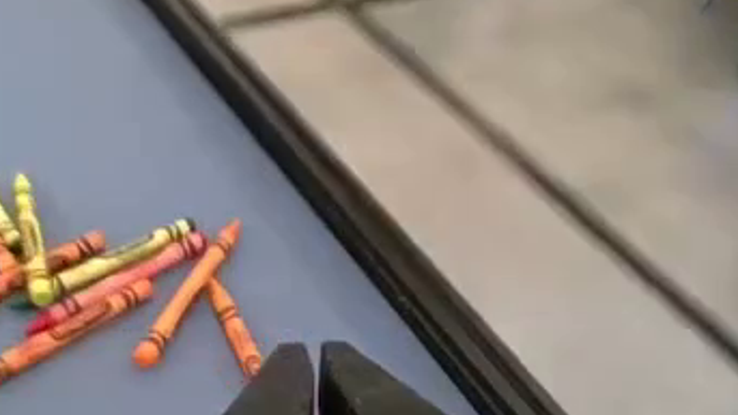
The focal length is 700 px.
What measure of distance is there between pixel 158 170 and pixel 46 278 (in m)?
0.097

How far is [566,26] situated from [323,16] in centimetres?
83.2

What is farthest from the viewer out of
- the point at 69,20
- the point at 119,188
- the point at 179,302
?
the point at 69,20

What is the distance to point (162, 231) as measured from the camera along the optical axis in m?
0.312

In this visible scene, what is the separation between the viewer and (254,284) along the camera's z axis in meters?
0.313

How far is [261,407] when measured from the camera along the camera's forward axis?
7.9 centimetres

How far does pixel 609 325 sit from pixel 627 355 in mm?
74

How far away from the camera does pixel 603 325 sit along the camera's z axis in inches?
61.31

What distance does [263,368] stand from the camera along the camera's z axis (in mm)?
91

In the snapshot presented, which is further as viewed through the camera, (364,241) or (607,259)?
(607,259)

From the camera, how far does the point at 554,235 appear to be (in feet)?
5.649

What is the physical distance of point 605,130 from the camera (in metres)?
2.102

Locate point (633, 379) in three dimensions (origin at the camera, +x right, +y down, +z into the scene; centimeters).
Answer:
(51.3, 34.3, 147.2)

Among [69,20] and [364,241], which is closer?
[364,241]

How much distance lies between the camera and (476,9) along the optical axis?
2437 mm

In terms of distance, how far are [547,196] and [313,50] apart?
2.469 ft

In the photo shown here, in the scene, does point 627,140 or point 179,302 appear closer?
point 179,302

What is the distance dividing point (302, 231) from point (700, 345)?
1466 millimetres

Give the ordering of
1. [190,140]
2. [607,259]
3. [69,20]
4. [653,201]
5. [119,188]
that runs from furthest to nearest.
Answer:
[653,201]
[607,259]
[69,20]
[190,140]
[119,188]

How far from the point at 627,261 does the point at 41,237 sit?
1618 millimetres

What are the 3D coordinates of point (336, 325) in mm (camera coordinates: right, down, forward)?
(-15, 52, 309)

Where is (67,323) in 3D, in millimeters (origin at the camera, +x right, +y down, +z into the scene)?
(-120, 46, 264)

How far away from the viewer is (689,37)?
2.641 m
